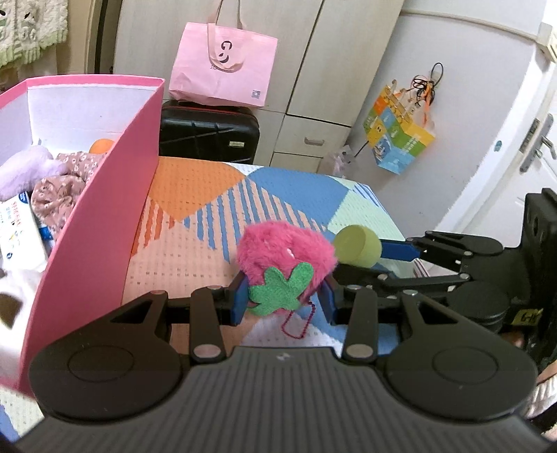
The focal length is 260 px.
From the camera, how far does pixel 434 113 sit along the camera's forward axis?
70.1 cm

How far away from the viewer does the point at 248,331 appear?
7.21 inches

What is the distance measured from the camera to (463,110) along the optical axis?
590 millimetres

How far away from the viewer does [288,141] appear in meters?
1.122

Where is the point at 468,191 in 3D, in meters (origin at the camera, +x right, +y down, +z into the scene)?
(0.537, -0.068, 0.606)

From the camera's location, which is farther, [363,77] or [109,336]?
[363,77]

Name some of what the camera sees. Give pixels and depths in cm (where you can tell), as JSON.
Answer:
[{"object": "colourful bag", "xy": [399, 134], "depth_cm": 72.5}, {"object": "purple plush", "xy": [26, 171]}, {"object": "black suitcase", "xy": [209, 131], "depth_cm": 74.3}, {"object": "sponge", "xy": [357, 246], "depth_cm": 21.1}, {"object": "pink box", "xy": [101, 195], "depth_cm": 11.2}, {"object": "patterned bedspread", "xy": [195, 216], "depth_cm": 25.6}]

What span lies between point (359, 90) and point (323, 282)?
43.53 inches

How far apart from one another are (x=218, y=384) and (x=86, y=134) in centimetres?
32.5

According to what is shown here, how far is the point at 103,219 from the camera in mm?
119

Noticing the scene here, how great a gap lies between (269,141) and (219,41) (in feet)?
1.636

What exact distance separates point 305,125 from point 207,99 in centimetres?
48.2

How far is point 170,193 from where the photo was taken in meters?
0.268

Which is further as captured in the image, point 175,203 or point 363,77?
point 363,77

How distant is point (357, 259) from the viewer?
206 millimetres

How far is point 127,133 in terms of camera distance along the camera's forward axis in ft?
0.461

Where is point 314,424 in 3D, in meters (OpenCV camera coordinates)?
(0.006, 0.038, 0.035)

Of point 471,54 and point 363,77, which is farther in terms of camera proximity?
point 363,77
